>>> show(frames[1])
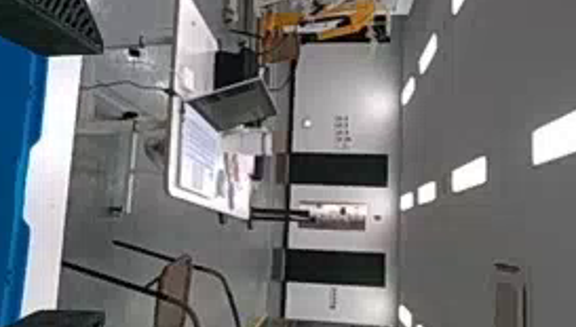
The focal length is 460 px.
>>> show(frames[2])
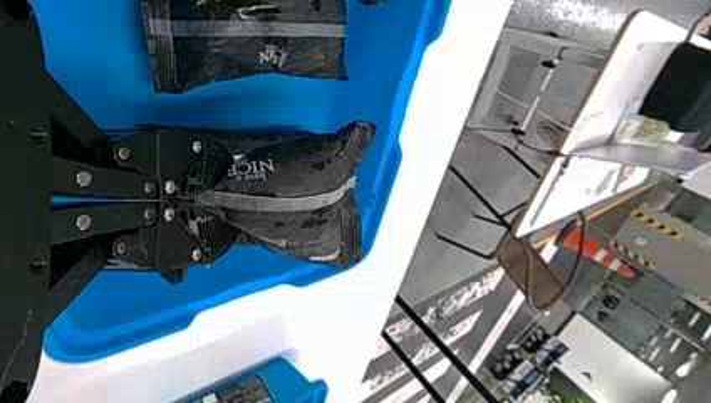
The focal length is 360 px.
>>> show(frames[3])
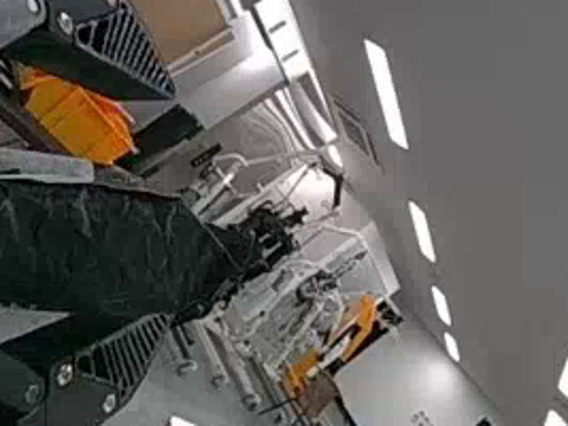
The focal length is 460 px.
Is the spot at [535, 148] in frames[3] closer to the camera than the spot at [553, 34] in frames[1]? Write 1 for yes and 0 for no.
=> 1
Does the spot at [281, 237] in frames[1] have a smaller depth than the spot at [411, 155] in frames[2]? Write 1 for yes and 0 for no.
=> 0
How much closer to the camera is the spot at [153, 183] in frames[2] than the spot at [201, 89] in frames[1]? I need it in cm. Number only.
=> 134
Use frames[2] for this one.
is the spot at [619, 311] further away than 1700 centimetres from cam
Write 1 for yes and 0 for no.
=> 0
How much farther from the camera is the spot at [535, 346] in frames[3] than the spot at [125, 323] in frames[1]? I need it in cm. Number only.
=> 236
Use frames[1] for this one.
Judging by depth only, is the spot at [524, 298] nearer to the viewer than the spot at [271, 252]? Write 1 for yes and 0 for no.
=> 1
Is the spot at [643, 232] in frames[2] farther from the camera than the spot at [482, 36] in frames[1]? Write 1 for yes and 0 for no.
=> 1
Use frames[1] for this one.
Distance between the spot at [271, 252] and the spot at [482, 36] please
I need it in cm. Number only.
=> 563
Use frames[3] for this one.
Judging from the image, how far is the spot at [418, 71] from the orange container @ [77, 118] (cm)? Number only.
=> 284
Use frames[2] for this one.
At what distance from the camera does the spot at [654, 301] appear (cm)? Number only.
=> 863
